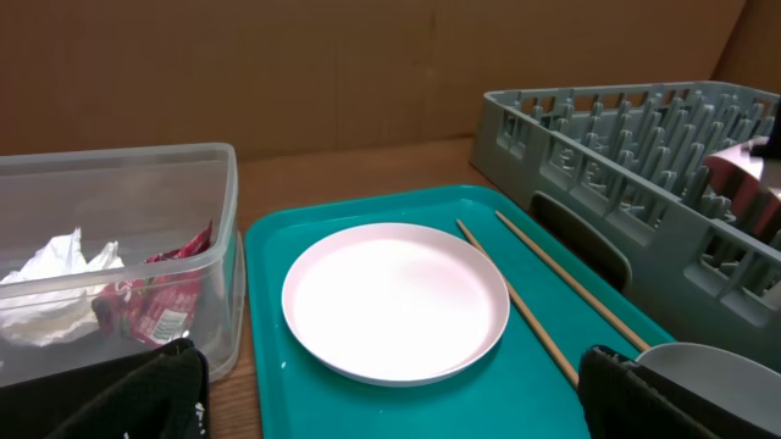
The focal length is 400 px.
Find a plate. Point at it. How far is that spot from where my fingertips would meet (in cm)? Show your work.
Where the fingertips would meet: at (387, 360), depth ≈ 9.5 cm
Plate: at (397, 303), depth ≈ 33.9 cm
Ahead = object depth - fingertip depth = 33.9 - 9.5 = 24.4 cm
Right of the fingertips ≈ 0.6 cm
Down from the fingertips ≈ 3.7 cm
Straight-line distance = √(ahead² + right² + down²) = √(24.4² + 0.6² + 3.7²) = 24.7 cm
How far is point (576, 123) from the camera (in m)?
0.619
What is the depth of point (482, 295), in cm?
34.4
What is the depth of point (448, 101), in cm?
64.7
